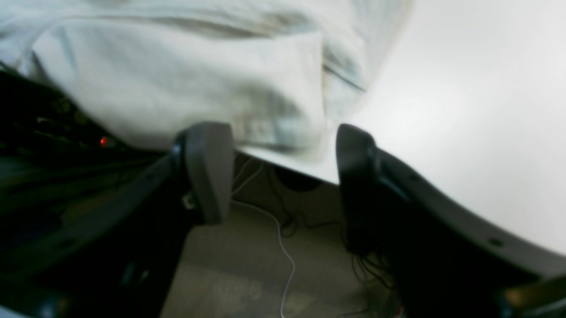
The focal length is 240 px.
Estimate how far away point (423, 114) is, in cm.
18.2
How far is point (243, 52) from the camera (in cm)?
15.2
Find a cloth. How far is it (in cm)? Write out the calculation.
Position in the image: (262, 65)
Edge pixels: (19, 74), (374, 74)
Size in the image = 374 - 19 = 355 px
Real size ≈ 22.5 cm
Distance from the camera = focal length × real size / size in the image = 240 × 22.5 / 355 = 15.2 cm
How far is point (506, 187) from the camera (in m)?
0.201
